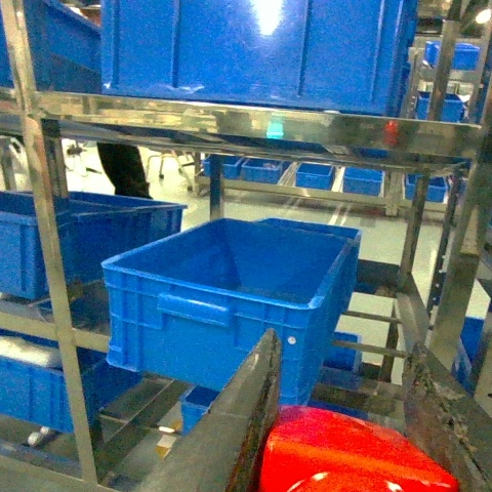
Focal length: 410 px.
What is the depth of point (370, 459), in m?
0.07
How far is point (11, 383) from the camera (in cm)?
103.3
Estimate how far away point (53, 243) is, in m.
0.69
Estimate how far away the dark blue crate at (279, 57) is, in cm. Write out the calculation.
Real span ≈ 44.3 cm
Endpoints: (104, 57), (405, 57)
Span in pixels = 405 - 104 = 301 px
Depth = focal length * real span / span in pixels = 410 * 44.3 / 301 = 60.3 cm
